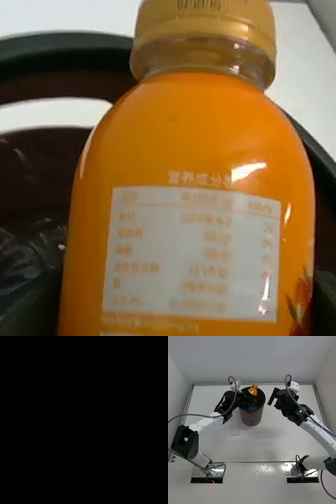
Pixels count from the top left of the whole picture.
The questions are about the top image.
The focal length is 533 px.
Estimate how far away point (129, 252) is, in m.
0.111
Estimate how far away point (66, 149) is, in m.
0.203
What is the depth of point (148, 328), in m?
0.107
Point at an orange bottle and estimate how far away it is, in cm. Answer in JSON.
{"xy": [193, 163], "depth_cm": 11.5}
